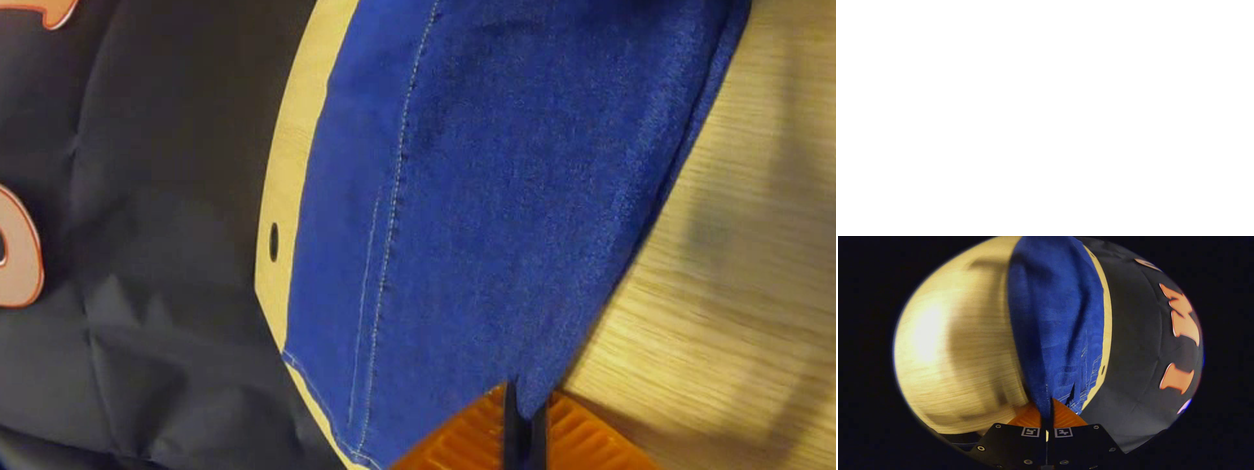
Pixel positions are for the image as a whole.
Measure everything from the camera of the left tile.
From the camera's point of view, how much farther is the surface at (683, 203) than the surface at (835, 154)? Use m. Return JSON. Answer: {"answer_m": 0.037}
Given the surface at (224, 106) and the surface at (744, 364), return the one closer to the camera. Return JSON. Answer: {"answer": "surface at (744, 364)"}
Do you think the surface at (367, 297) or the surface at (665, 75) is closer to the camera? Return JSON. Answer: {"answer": "surface at (665, 75)"}
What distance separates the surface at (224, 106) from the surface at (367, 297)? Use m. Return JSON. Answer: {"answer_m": 0.397}
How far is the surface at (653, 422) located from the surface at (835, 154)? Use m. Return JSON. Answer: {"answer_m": 0.098}
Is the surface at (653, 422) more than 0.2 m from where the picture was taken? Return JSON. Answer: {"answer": false}
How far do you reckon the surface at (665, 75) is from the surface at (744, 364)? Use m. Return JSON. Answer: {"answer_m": 0.091}
